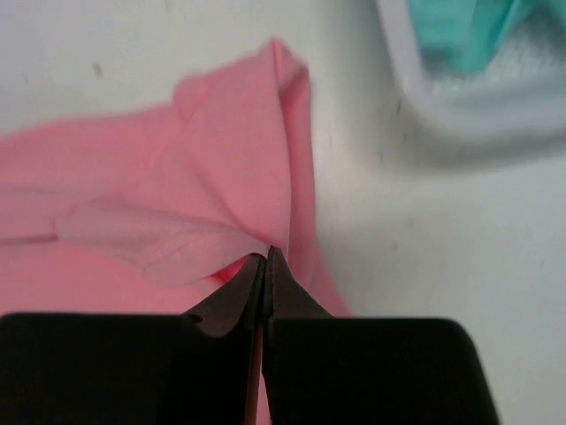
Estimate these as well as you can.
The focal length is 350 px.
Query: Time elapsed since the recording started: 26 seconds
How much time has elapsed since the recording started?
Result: 26 seconds have elapsed since the recording started.
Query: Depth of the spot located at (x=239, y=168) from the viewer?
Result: Roughly 0.235 m.
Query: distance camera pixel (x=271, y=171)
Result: Roughly 0.233 m.
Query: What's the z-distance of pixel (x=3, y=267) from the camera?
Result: Roughly 0.261 m.
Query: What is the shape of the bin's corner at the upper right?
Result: The corner of the bin is rounded.
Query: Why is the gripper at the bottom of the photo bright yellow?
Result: The gripper at the bottom isn't bright yellow; it is black.
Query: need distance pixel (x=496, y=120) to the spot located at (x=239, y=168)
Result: Roughly 0.153 m.
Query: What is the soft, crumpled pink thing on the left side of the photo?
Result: It is a piece of pink cloth.
